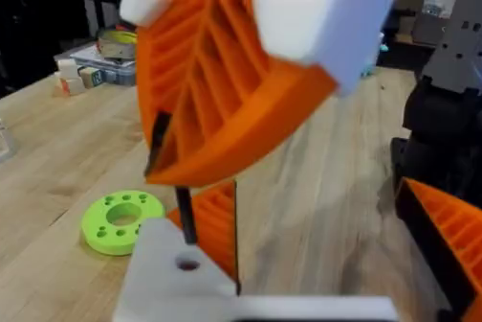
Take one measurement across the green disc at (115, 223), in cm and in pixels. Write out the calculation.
Actual span ≈ 8.7 cm
Edges: (93, 248), (143, 192)
Span in pixels = √((143 - 93)² + (248 - 192)²) = 75 px
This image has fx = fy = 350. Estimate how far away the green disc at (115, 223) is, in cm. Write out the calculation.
Distance from the camera = focal length × actual span / span in pixels = 350 × 8.7 / 75 = 40.6 cm
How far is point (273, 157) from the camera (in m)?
0.525
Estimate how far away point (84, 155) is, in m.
0.508
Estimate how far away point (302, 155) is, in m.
0.533
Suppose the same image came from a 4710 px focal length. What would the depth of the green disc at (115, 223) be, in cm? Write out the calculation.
Distance from the camera = focal length × actual span / span in pixels = 4710 × 8.7 / 75 = 546.4 cm
